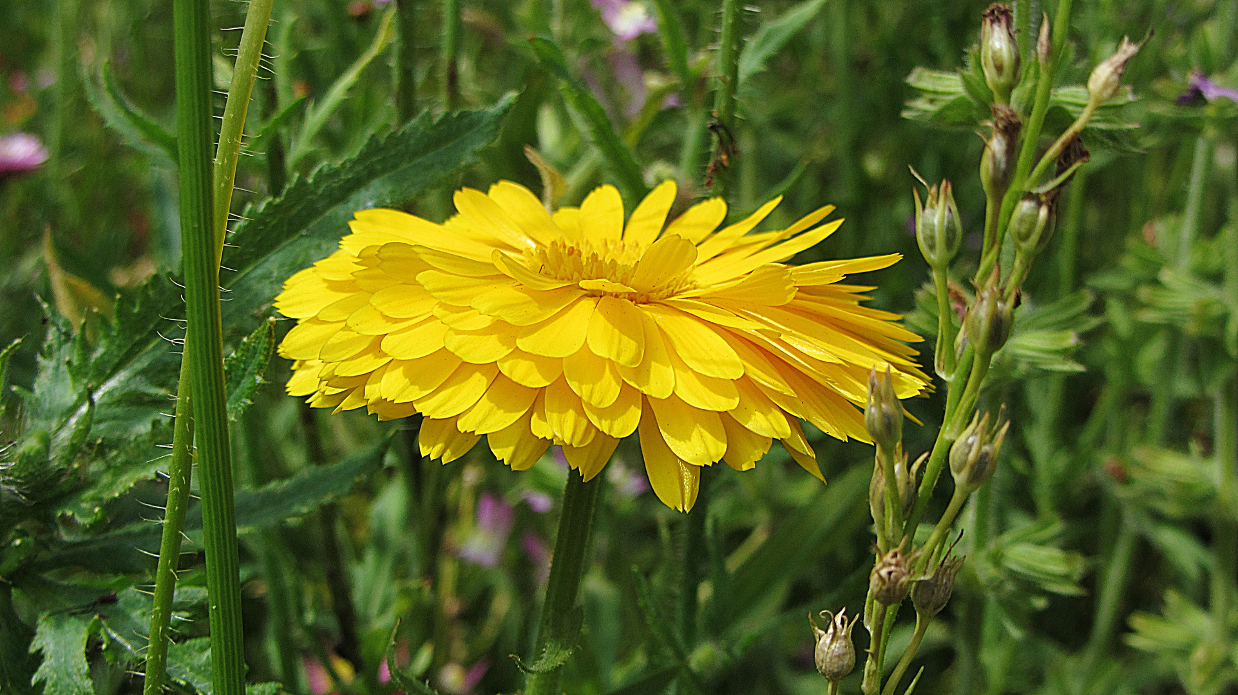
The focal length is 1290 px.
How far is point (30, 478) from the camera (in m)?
0.139
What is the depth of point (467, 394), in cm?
12.1
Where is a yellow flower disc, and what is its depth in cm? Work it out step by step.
Location: (592, 334)
Edge pixels: (275, 304), (914, 354)
Span in the image = √((914 − 275)² + (354 − 304)²) = 641 px
True span ≈ 6.3 cm
Distance = focal length × true span / span in the image = 1290 × 6.3 / 641 = 12.7 cm
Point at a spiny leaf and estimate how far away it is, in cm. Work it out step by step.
Location: (593, 121)
Edge pixels: (535, 37), (644, 197)
Span in the image = √((644 − 535)² + (197 − 37)²) = 194 px
True span ≈ 2.5 cm
Distance = focal length × true span / span in the image = 1290 × 2.5 / 194 = 16.6 cm
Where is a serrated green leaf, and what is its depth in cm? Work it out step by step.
Location: (339, 198)
Edge pixels: (223, 282), (513, 94)
Span in the image = √((513 − 223)² + (282 − 94)²) = 346 px
True span ≈ 4.2 cm
Distance = focal length × true span / span in the image = 1290 × 4.2 / 346 = 15.7 cm
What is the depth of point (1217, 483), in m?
0.219
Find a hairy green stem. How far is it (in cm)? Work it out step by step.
Location: (563, 574)
Edge pixels: (539, 693), (583, 480)
Span in the image = √((583 − 539)² + (693 − 480)²) = 217 px
True span ≈ 2.2 cm
Distance = focal length × true span / span in the image = 1290 × 2.2 / 217 = 13.1 cm
